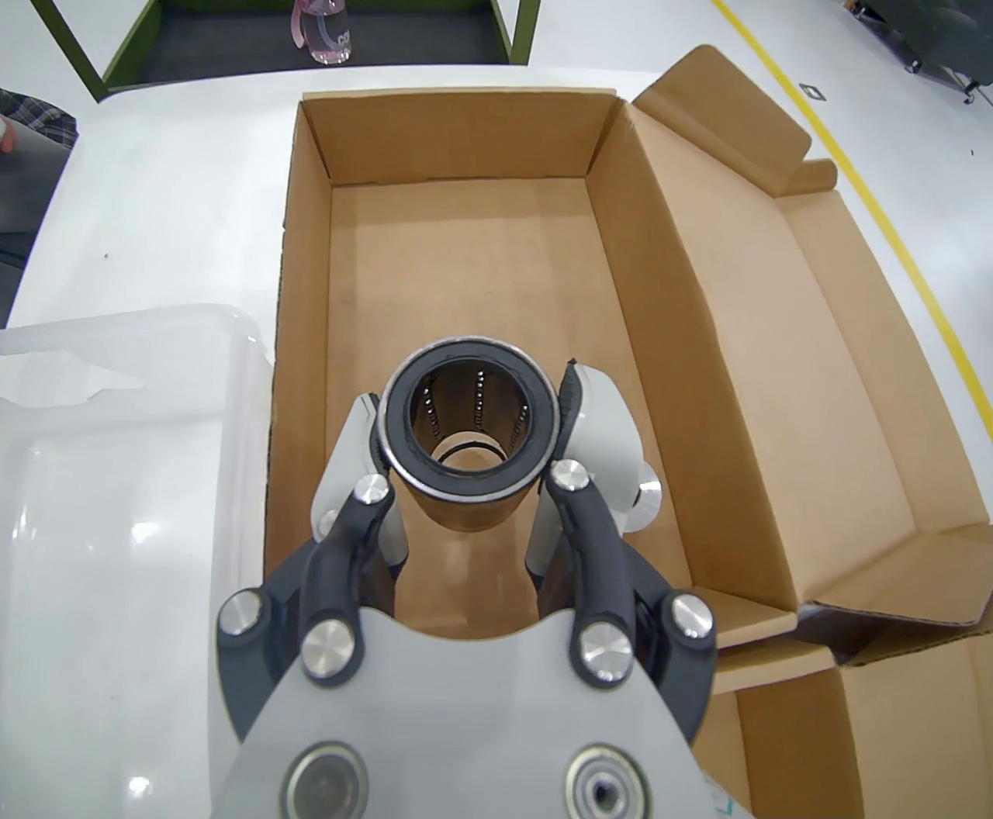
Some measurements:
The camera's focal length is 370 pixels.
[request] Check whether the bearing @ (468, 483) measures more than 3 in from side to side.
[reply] No
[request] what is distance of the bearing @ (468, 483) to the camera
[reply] 99 mm
